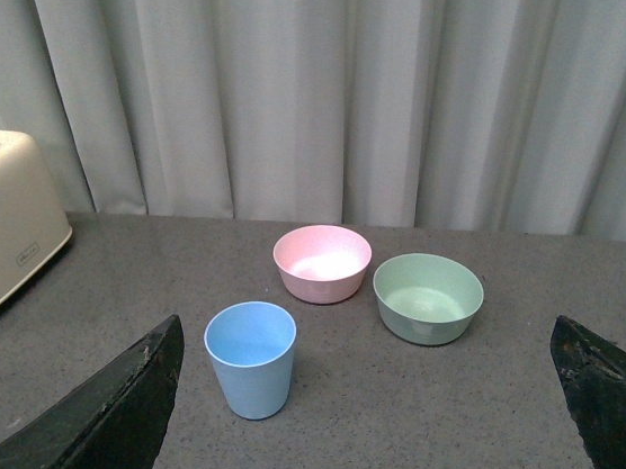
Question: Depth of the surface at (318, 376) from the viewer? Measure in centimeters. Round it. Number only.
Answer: 44

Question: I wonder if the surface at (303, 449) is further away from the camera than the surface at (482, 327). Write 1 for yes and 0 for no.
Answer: 0

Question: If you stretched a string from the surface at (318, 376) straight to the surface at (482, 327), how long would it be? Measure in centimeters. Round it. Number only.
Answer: 20

